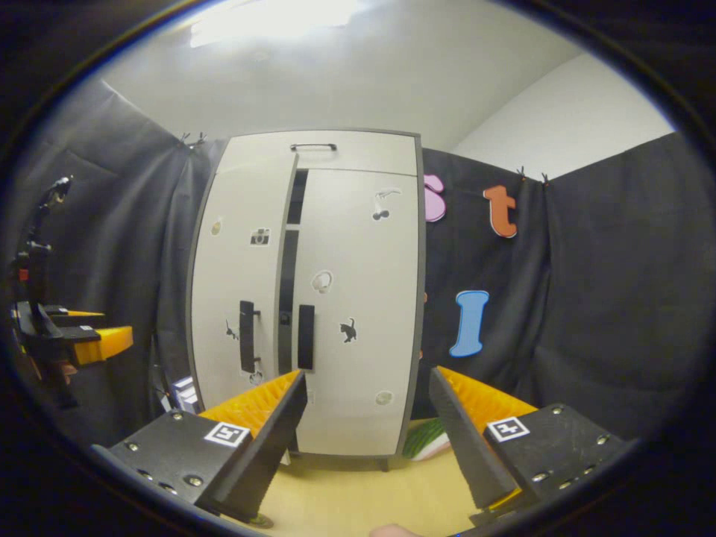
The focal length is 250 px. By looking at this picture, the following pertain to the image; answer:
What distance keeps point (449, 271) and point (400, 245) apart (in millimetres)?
476

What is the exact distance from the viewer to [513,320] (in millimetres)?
856

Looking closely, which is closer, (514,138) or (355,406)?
(355,406)

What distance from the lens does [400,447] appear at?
41.2 centimetres

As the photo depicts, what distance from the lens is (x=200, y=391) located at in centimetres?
40.9

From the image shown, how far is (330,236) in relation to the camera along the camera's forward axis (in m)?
0.473

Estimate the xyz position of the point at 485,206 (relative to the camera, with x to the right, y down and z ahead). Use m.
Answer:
(0.562, -0.313, 0.917)

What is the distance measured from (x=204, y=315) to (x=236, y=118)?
7.926ft

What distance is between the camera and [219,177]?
476 mm

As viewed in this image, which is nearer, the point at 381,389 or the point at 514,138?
the point at 381,389

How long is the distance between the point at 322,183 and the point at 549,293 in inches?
43.30

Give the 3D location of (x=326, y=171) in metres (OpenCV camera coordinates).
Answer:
(-0.074, -0.255, 0.508)

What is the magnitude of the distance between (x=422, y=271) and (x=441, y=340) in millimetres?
522

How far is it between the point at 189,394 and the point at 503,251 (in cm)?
128.3

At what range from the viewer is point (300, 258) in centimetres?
45.6

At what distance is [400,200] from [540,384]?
111.1 centimetres

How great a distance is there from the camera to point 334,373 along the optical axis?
0.430 metres

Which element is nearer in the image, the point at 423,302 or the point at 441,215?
the point at 423,302

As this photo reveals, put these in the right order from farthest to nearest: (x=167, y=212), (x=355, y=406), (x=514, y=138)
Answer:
(x=514, y=138) > (x=167, y=212) > (x=355, y=406)

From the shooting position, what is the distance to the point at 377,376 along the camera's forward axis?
1.432 feet

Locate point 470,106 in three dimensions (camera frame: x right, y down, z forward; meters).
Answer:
(1.008, -1.700, 1.526)

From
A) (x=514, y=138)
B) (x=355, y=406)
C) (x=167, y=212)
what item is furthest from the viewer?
(x=514, y=138)

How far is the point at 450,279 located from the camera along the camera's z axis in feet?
2.866
